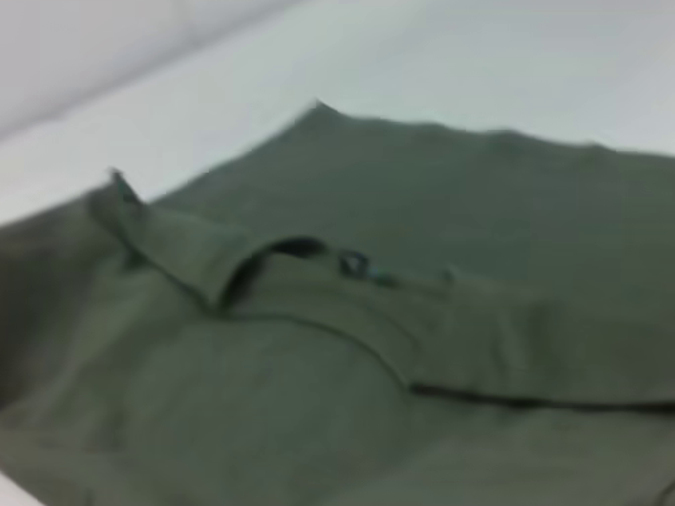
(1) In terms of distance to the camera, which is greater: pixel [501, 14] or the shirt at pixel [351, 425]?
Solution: Pixel [501, 14] is the more distant one.
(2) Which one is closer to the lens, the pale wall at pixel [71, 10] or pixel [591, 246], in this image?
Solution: It looks like pixel [591, 246] is nearer.
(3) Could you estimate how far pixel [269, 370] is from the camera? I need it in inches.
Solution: I'd say 16.2 in.
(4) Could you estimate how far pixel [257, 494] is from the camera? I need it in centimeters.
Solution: The camera is 34.1 cm from pixel [257, 494].
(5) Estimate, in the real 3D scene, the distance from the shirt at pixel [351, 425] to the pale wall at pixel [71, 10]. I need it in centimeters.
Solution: My estimate is 75.1 cm.
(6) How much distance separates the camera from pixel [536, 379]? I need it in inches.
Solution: 14.3 in, roughly.
